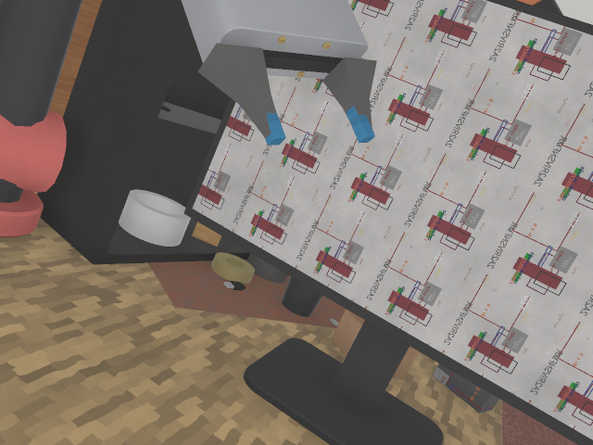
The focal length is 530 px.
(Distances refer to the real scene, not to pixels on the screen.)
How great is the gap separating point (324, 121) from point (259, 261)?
1.187 feet

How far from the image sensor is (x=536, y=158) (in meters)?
0.523

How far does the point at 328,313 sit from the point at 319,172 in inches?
13.57

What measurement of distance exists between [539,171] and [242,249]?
1.792ft

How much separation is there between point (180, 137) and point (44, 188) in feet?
0.941

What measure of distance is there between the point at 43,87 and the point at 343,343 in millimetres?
515

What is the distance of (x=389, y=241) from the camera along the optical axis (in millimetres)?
576

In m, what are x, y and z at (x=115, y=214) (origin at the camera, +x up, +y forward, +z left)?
(0.010, 0.654, 0.228)

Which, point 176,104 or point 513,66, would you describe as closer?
point 513,66

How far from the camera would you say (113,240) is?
2.387ft

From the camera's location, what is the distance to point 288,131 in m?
0.611

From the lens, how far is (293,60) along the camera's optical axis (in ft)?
1.013

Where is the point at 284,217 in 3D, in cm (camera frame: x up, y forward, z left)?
(0.6, 61.8, 1.4)

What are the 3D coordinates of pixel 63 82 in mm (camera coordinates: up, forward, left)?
(263, 967, 436)

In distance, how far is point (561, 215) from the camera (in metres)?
0.518

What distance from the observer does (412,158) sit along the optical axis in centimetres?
56.3

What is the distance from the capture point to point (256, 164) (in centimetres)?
62.7

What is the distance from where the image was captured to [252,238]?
2.080ft

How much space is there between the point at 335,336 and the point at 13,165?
0.485 metres
